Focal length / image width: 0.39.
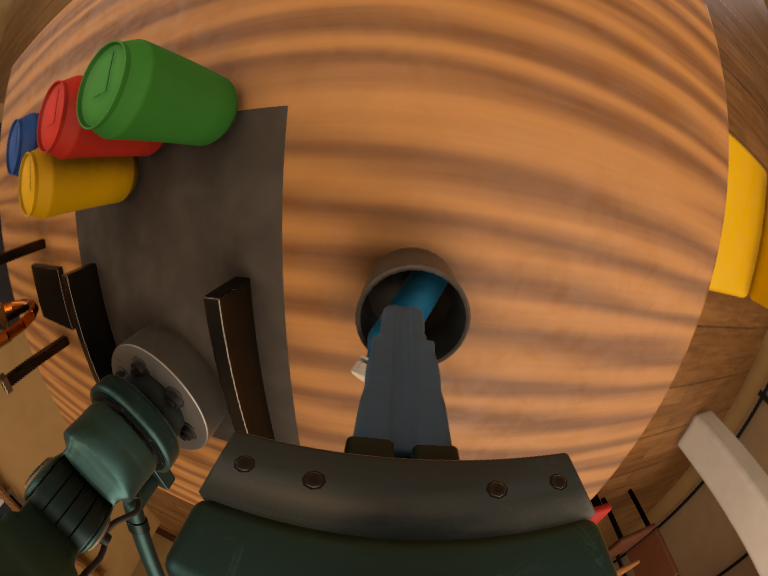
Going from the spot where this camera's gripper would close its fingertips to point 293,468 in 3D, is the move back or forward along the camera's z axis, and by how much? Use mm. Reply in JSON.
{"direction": "back", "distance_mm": 116}

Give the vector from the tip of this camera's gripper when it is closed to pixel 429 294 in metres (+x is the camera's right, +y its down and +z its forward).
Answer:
(0.019, -0.014, 0.021)

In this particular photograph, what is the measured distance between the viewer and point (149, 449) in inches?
7.04

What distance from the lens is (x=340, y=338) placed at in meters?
0.245

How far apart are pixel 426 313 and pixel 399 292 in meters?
0.022

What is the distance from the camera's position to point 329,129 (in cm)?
19.0

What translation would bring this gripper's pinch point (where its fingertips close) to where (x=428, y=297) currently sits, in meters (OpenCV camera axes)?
(0.018, -0.012, 0.020)

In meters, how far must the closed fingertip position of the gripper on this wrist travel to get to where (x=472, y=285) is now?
0.083

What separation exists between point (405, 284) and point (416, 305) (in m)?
0.018

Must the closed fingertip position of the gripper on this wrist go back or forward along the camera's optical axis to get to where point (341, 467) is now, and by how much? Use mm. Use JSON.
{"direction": "back", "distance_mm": 114}

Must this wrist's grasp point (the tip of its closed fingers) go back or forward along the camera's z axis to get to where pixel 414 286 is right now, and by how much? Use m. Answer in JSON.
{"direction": "forward", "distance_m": 0.021}

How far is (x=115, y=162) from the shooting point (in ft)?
0.543

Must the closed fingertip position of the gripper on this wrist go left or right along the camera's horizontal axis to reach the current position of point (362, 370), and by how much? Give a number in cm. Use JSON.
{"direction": "left", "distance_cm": 2.3}

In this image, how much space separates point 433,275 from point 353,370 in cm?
7.9

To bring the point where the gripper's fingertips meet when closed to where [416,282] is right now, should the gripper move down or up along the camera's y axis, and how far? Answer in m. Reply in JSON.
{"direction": "up", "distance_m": 0.021}

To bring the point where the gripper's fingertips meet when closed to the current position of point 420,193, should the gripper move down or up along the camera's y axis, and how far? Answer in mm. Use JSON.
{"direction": "up", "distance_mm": 85}

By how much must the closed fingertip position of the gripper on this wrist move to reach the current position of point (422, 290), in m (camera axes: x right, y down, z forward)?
(0.014, -0.016, 0.020)

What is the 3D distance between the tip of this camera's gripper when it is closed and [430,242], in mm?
73

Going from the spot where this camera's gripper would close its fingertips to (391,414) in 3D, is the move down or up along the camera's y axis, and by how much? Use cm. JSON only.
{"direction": "down", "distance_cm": 2.0}

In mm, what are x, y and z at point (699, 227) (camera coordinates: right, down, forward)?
(340, -65, 183)
